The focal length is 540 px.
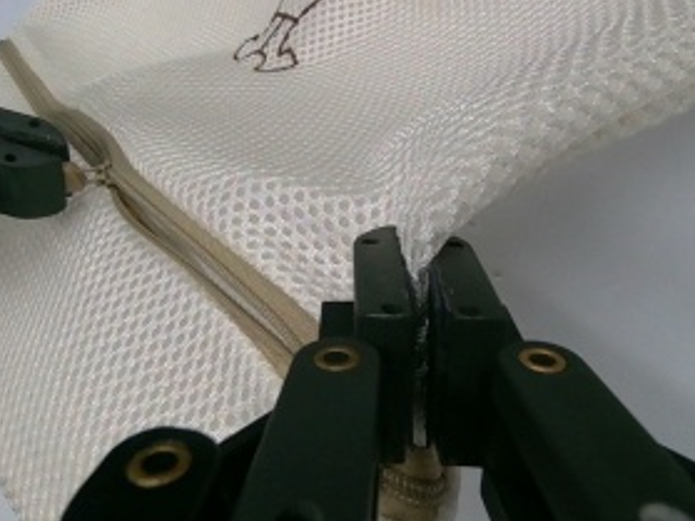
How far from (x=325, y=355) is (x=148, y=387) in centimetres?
8.1

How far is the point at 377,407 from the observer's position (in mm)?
63

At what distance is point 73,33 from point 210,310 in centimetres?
23.8

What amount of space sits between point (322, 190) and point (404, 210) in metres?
0.028

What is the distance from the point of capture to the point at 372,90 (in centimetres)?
21.2

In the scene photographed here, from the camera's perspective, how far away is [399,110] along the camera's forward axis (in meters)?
0.200

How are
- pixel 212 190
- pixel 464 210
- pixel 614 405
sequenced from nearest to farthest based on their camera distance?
1. pixel 614 405
2. pixel 464 210
3. pixel 212 190

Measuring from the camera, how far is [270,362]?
121mm

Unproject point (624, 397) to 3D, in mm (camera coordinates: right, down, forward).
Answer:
(76, 38, 147)

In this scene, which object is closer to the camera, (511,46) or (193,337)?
(193,337)

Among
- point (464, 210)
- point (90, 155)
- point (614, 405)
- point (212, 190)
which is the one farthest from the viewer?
point (90, 155)

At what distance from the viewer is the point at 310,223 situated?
13.1 cm

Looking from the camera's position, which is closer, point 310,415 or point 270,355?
point 310,415

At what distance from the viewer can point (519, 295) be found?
0.167 metres

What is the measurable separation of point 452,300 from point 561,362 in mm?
18

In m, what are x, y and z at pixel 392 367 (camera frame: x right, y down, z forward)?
(0.007, 0.016, 0.079)

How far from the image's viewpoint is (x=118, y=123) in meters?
0.204

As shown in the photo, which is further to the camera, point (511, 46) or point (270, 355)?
point (511, 46)

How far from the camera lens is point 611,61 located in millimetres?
120

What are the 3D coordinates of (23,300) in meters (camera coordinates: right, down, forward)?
(-0.110, 0.013, 0.185)

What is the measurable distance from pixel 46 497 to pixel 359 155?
0.132 meters

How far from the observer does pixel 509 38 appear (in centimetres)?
19.3

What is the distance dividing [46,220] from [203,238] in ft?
0.259
